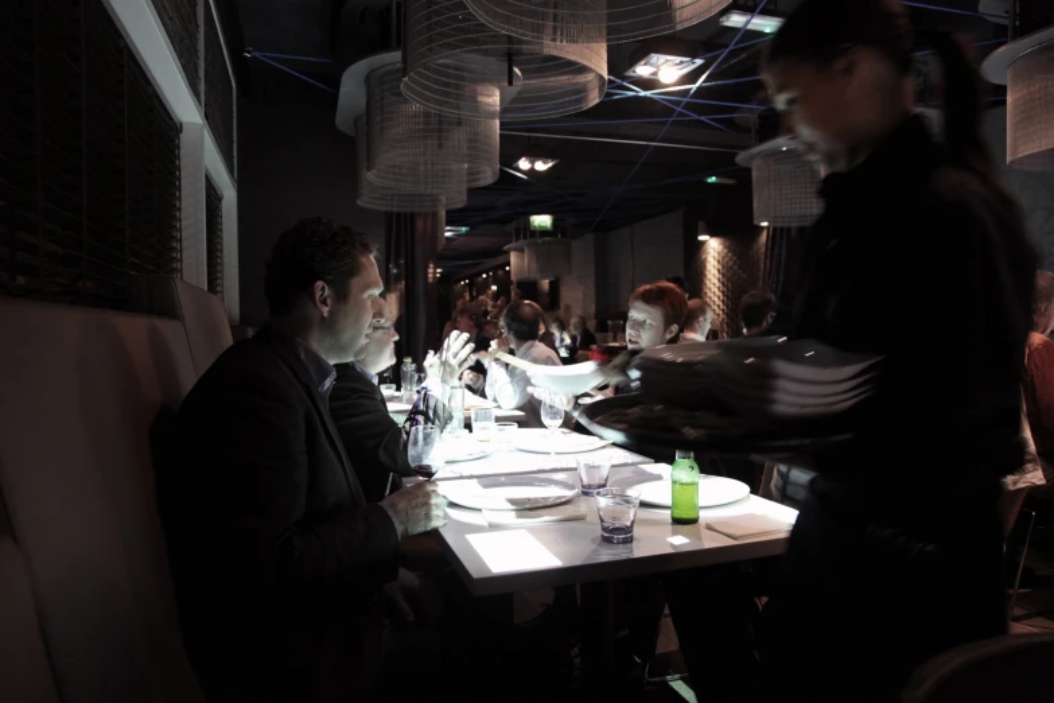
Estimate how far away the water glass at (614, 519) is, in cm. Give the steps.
Edge pixels: (617, 488), (617, 543)
Real span: about 12.3 cm
Span in the image = 543 - 488 = 55 px
Focal length: about 690 px
Depth = focal length * real span / span in the image = 690 * 12.3 / 55 = 154.3 cm
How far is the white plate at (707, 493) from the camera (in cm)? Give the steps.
Edge pixels: (627, 492), (745, 483)
Real span: about 32.7 cm
Span in the image = sqrt((745 - 627)^2 + (492 - 483)^2) = 118 px
Depth = focal length * real span / span in the image = 690 * 32.7 / 118 = 191.2 cm
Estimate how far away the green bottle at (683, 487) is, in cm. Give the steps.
Edge pixels: (685, 451), (685, 525)
Real span: about 18.2 cm
Span in the image = 525 - 451 = 74 px
Depth = focal length * real span / span in the image = 690 * 18.2 / 74 = 169.7 cm
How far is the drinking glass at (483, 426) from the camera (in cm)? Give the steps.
Edge pixels: (483, 407), (483, 441)
Real span: about 14.2 cm
Span in the image = 441 - 407 = 34 px
Depth = focal length * real span / span in the image = 690 * 14.2 / 34 = 288.2 cm
